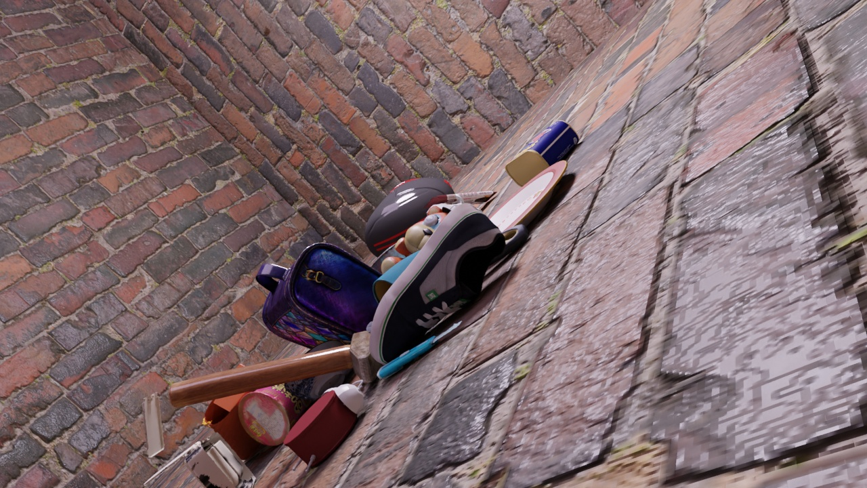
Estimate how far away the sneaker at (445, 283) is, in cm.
76.9
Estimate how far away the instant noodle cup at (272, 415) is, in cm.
103.8
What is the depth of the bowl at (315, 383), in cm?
97.8
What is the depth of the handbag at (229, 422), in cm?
107.9
